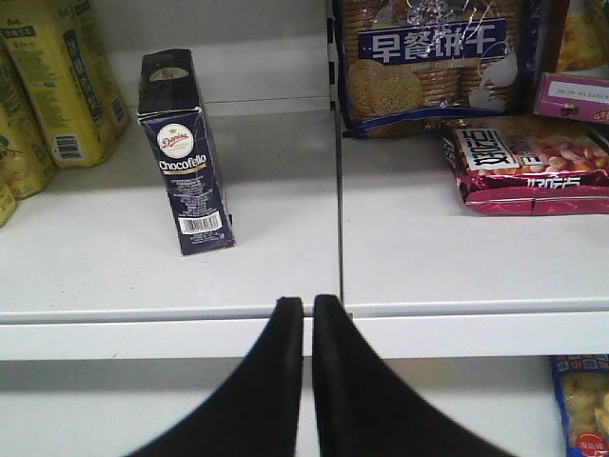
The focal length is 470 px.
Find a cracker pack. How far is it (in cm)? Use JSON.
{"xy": [425, 61], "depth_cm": 45.8}
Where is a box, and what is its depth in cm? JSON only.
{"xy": [172, 119], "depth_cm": 30.9}
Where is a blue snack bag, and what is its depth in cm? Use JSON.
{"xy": [580, 376], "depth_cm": 54.5}
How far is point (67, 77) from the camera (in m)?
0.463
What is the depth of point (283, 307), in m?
0.105
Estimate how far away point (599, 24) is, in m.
0.458
